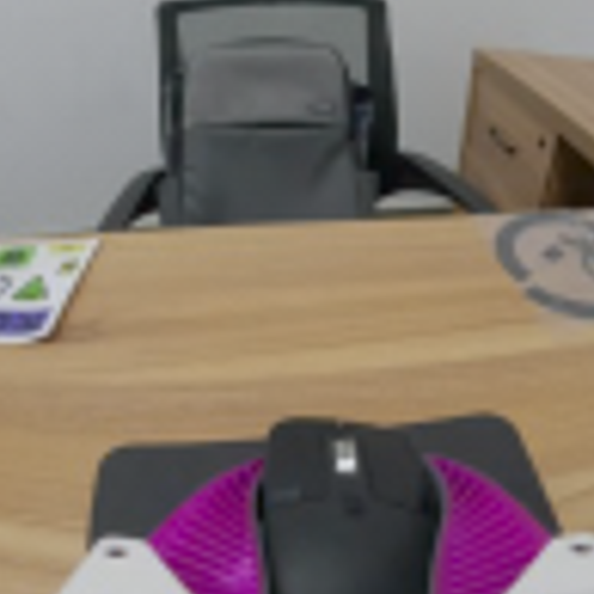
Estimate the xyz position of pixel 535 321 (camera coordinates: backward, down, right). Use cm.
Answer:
(-39.1, 2.1, 18.6)

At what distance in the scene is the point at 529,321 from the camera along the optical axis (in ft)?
1.284

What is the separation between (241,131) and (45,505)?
25.60 inches

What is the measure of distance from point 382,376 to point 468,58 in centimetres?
140.2

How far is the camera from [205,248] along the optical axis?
0.471 meters

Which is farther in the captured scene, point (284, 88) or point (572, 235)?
point (284, 88)

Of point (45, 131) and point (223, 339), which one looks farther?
point (45, 131)

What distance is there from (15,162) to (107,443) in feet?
5.160

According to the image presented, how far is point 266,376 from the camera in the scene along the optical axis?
35.5 centimetres

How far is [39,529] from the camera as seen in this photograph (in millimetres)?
257

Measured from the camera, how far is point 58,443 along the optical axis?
0.306 metres

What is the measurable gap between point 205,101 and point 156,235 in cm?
38.2

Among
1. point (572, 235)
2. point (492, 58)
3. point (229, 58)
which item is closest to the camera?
point (572, 235)

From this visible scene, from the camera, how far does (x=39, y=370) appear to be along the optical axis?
1.163 ft

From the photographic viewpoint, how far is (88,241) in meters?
0.477

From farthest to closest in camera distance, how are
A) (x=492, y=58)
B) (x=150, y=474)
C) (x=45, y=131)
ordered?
(x=45, y=131) → (x=492, y=58) → (x=150, y=474)

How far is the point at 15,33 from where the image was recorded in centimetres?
129.8

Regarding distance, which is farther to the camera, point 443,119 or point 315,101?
point 443,119

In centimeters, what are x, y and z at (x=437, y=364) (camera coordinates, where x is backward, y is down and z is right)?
(-35.9, 4.7, 9.6)

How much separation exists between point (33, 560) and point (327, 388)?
0.215 metres

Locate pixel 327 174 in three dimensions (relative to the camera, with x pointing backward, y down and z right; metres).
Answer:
(-0.823, -0.191, 0.046)

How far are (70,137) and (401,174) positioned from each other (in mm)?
1103

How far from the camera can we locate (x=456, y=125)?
1.567m
